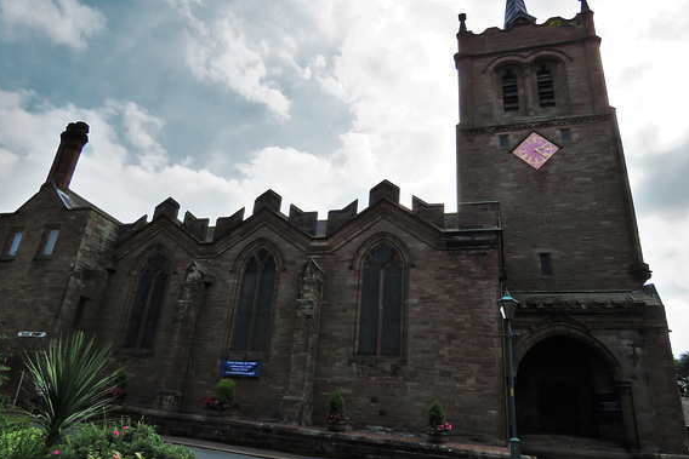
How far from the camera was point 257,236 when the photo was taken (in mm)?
22290

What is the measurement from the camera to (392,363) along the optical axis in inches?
701

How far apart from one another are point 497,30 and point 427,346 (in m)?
23.7

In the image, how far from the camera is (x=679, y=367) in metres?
57.8

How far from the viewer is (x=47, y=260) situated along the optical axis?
22.4 metres

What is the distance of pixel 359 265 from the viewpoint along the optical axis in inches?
793

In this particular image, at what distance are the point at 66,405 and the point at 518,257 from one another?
21808mm

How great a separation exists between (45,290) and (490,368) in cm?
2020

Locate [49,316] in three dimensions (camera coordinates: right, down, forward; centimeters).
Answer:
(-1358, 402, 2098)

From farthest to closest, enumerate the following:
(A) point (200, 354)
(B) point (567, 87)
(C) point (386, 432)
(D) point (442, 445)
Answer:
(B) point (567, 87), (A) point (200, 354), (C) point (386, 432), (D) point (442, 445)

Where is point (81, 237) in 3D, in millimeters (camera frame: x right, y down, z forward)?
(-12961, 427, 22523)

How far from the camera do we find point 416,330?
1803 cm

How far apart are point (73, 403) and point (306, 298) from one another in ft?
42.2

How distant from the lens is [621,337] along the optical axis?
1947cm

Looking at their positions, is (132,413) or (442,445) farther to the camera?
(132,413)

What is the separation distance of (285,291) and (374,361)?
5.15m

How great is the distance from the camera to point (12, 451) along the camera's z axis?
6.19 meters

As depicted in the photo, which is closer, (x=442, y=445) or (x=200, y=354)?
(x=442, y=445)

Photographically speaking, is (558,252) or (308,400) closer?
(308,400)

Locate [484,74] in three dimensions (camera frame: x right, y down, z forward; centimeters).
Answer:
(912, -1010, 2986)

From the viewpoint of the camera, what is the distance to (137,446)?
20.6 ft

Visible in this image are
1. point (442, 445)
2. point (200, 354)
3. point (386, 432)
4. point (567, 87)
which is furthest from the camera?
point (567, 87)

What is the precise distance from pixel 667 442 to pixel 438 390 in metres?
9.14
